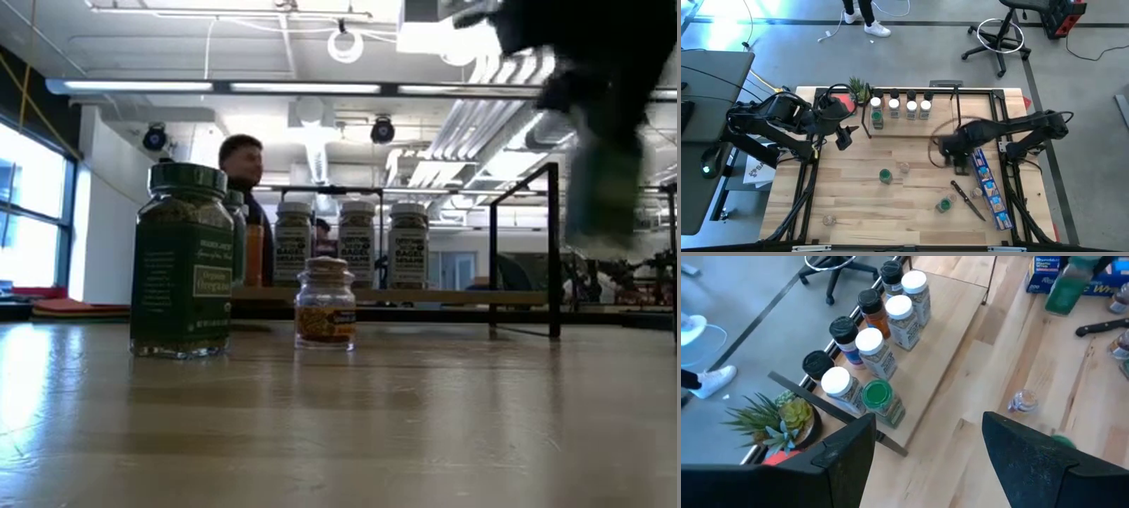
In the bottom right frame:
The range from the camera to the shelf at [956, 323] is 47.7 cm.
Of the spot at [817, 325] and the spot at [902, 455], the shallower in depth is the spot at [902, 455].
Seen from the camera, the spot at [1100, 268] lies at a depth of 34.4 cm.
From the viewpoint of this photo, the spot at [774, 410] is 40.9 cm away.
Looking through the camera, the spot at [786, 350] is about 160.0 cm away.
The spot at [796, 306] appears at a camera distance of 176.9 cm.
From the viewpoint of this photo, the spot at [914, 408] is 41.2 cm away.
